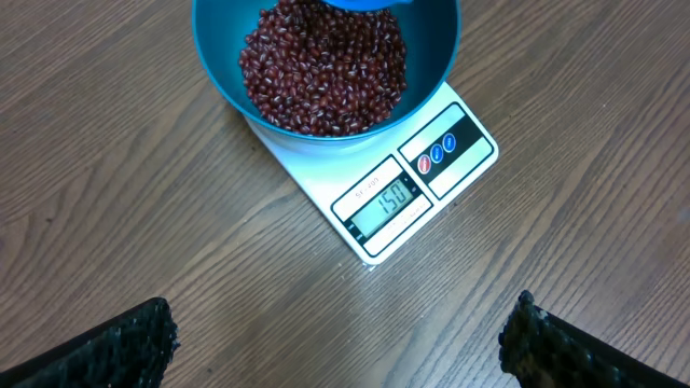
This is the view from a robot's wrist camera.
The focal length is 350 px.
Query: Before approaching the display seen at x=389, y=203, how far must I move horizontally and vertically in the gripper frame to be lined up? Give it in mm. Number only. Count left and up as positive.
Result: -35, -59
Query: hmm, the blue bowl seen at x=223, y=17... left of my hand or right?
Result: left
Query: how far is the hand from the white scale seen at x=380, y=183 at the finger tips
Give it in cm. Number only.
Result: 19.7
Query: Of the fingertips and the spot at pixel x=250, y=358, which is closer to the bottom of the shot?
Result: the spot at pixel x=250, y=358
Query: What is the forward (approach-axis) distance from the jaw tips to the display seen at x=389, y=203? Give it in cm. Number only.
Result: 18.3
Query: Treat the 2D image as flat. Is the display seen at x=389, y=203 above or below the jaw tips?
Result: above
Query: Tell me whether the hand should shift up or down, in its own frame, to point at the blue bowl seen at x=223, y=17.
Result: up
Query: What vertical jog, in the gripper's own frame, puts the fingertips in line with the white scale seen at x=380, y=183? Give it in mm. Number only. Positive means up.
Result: -45
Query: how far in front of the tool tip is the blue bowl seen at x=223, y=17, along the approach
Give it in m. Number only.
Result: 0.199
